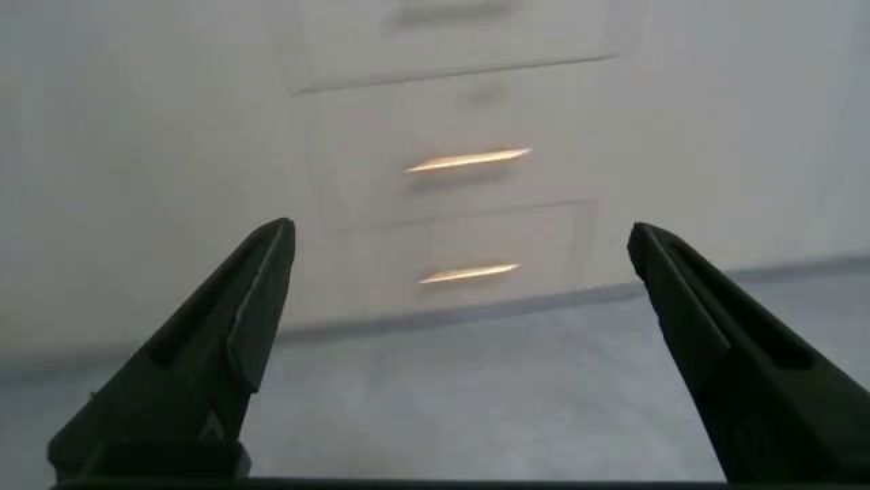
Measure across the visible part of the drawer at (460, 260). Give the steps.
Actual size ≈ 41.1 cm
Endpoints: (359, 274), (589, 244)
Apparent size = √((589 − 359)² + (274 − 244)²) = 232 px
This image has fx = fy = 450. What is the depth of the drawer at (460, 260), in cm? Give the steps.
Depth = focal length × actual size ÷ apparent size = 450 × 41.1 ÷ 232 = 79.7 cm
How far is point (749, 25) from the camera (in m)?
0.558
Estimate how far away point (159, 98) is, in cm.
52.9
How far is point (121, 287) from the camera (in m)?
0.737
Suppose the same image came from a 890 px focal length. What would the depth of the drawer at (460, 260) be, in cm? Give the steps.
Depth = focal length × actual size ÷ apparent size = 890 × 41.1 ÷ 232 = 157.7 cm
